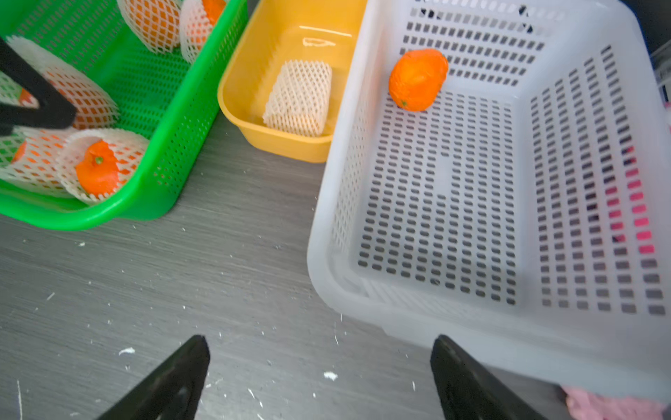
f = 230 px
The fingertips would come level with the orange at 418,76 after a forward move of 24.7 cm.
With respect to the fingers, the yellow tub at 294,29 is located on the left.
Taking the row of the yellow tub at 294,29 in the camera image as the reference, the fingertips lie below it.
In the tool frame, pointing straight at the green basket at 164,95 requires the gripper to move up.
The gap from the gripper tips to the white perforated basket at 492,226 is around 26.8 cm.
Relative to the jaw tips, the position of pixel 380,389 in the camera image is lower.
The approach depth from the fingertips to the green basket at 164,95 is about 31.2 cm.
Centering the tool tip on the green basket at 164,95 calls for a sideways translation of 23.4 cm to the left.
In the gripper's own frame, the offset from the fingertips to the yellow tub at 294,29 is 4.9 cm to the left, 16.2 cm up and 39.0 cm forward.
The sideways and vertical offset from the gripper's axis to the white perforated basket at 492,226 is 19.6 cm to the right and 4.8 cm down.
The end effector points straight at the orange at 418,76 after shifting 10.8 cm to the right and 9.7 cm up.
